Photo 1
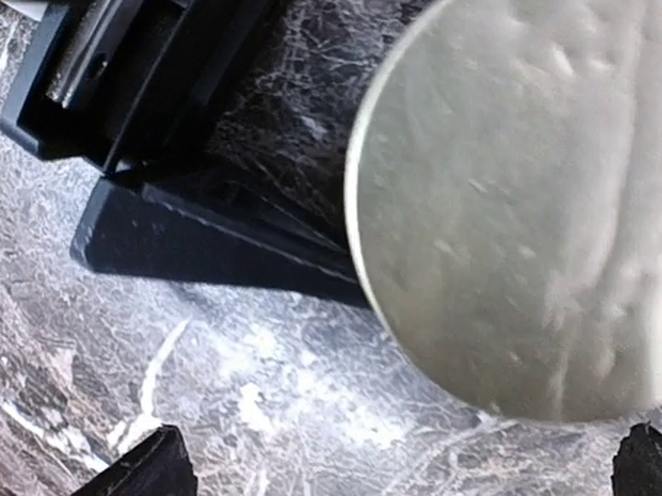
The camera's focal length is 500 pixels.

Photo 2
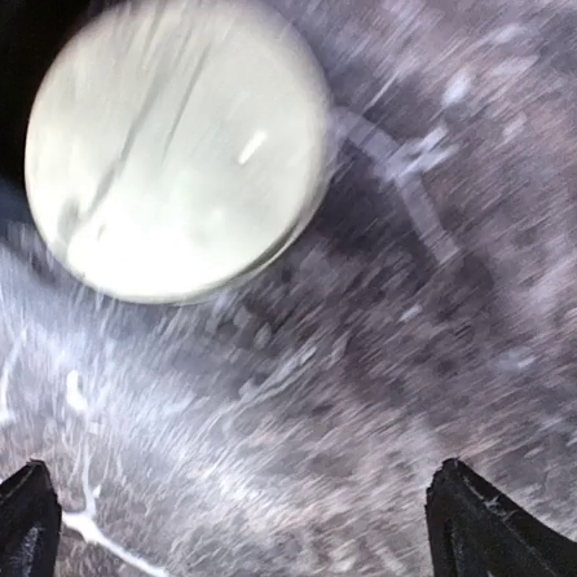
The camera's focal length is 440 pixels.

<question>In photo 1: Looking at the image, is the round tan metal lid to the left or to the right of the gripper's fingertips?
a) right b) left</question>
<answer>a</answer>
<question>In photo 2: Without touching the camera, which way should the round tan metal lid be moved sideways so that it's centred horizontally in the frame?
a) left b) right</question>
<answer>b</answer>
